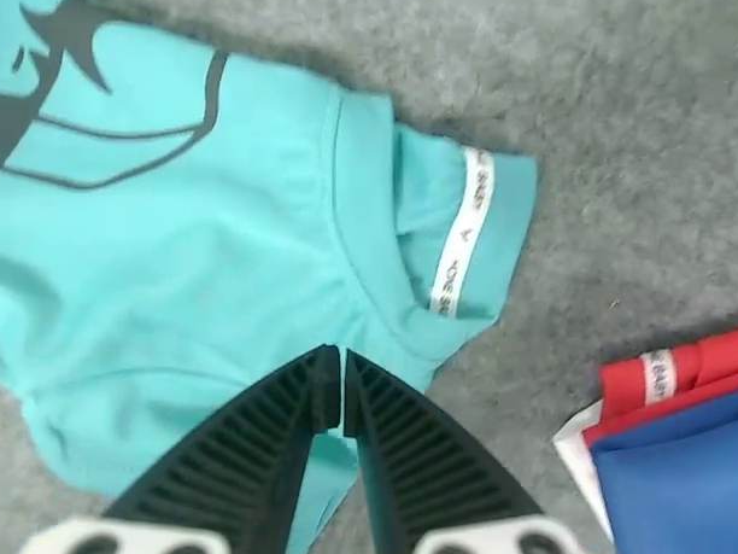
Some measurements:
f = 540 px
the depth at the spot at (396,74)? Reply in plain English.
Roughly 0.188 meters from the viewpoint.

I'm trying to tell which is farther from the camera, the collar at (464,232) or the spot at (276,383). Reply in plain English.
The collar at (464,232).

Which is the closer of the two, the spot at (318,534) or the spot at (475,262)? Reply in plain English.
Should be the spot at (475,262).

